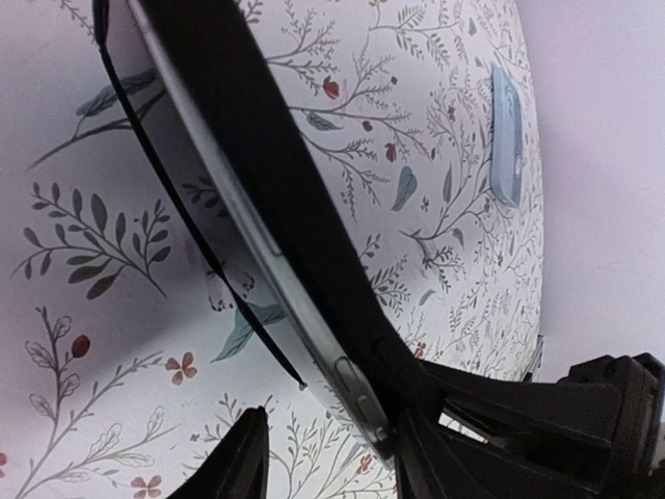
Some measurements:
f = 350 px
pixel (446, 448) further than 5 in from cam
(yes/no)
No
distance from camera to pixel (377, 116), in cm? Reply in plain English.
In this image, the depth of pixel (377, 116) is roughly 18.8 cm.
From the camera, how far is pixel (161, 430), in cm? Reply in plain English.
The depth of pixel (161, 430) is 11.0 cm.
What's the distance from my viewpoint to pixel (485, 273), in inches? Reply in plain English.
The estimated depth of pixel (485, 273) from the camera is 12.7 in.
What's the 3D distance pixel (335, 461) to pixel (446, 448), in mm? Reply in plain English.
Straight-line distance, pixel (335, 461) to pixel (446, 448): 142 mm.
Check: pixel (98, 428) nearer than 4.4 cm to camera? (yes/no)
No
